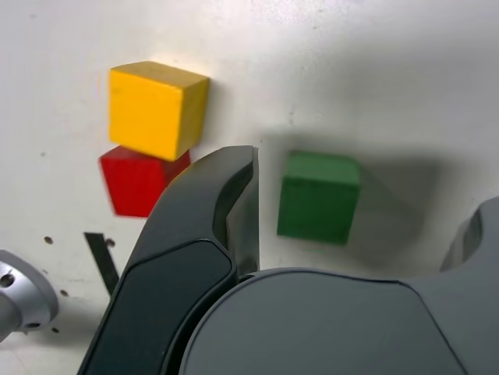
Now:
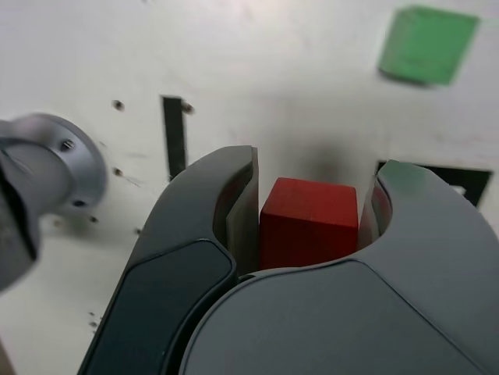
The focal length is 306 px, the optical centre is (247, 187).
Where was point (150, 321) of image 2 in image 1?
on the gripper
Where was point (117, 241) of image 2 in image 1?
[81, 347]
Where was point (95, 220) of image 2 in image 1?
[56, 330]
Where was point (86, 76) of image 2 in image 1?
[15, 217]
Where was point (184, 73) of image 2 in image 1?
[97, 213]
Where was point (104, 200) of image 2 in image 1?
[59, 315]
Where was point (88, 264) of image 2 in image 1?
[61, 364]
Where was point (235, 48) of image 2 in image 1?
hidden
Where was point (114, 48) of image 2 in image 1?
[31, 194]
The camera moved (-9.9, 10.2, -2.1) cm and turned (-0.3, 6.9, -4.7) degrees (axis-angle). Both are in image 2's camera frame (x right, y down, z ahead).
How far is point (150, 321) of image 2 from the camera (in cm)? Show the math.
In image 1: it moves with the camera, so can't triangulate
Depth ~ 6.1 cm
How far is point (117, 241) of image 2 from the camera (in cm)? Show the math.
In image 1: (81, 347)
Lens distortion: small
Without the rotation = (81, 347) rotated by (0.3, -6.9, 4.7) degrees = (16, 341)
Disparity in x = 16 - 117 = -101 px
Pixels from centre = 16 - 247 = -231 px
Depth = (focal length * move right - pixels from centre * move ahead) / disparity = (306 * (-9.9) - (-231) * (-2.1)) / (-101) = (-3029.4 - 485.1) / (-101) = -3514.5 / (-101) = 34.8 cm
